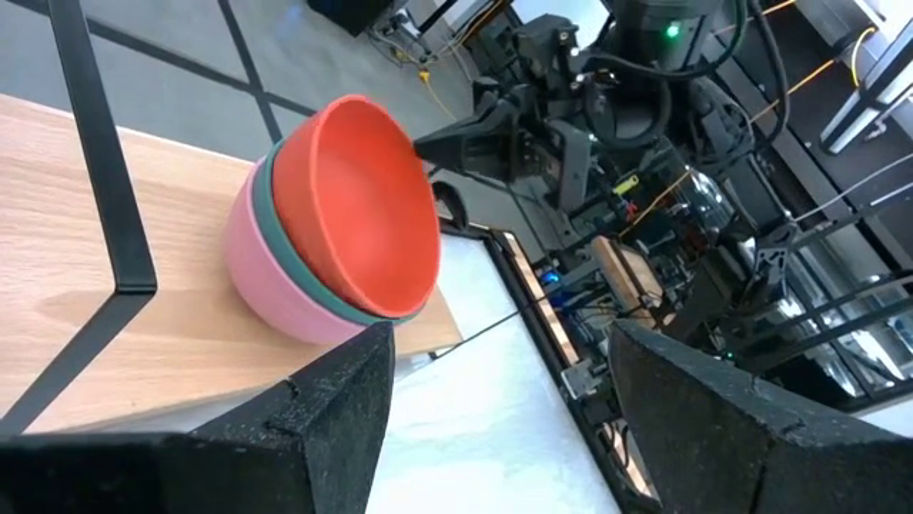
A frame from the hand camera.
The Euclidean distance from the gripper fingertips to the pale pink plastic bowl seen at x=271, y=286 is 158 millimetres.
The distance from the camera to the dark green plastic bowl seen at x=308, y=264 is 219 millimetres.
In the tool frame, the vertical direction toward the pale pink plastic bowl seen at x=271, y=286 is down.
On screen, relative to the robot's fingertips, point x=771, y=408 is lower.
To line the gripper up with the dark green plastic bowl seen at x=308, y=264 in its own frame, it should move 83 millimetres left and 21 millimetres down.
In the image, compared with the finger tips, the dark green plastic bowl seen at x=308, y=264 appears higher.
